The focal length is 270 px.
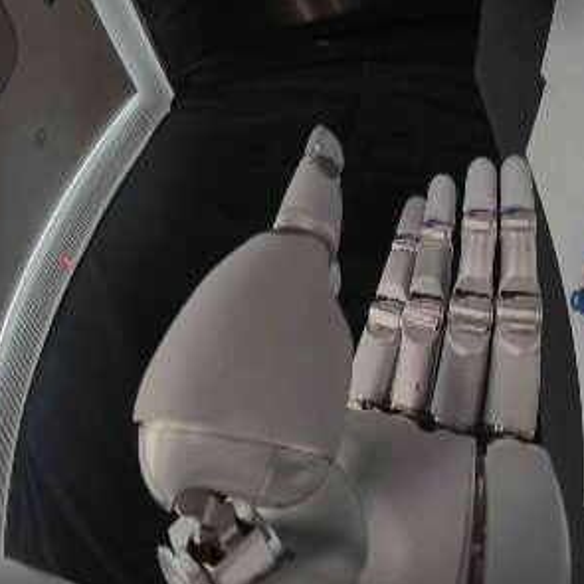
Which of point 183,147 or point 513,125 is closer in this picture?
point 513,125

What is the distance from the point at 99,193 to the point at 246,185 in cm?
104.5

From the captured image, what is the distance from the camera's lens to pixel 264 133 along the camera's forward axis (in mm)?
1093

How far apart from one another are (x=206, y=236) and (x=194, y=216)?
0.419 feet

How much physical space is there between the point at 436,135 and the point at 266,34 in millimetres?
987

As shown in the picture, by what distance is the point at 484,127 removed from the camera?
0.718 metres

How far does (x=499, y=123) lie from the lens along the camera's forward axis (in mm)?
379

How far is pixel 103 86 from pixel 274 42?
3.393 ft

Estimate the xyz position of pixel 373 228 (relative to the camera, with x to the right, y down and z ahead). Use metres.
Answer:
(0.240, -0.150, 0.762)

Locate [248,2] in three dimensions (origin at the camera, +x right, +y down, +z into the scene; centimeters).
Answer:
(-26.6, -115.3, 104.2)

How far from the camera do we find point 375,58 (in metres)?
1.011

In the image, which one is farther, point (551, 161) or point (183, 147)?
point (183, 147)

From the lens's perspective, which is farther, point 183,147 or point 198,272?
point 183,147

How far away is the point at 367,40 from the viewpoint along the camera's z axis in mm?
983

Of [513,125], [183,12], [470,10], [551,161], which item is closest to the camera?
[551,161]

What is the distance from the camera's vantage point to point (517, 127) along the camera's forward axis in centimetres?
30.5

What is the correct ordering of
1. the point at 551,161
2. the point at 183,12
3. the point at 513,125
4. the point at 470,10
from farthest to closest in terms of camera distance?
the point at 183,12, the point at 470,10, the point at 513,125, the point at 551,161

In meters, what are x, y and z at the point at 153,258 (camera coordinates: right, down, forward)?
(-0.593, -0.102, 1.075)

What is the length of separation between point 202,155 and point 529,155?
127.3cm

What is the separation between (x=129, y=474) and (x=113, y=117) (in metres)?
1.507

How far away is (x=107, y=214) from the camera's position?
138.0 centimetres

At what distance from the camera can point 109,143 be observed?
1.336m

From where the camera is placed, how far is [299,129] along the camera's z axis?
1020mm
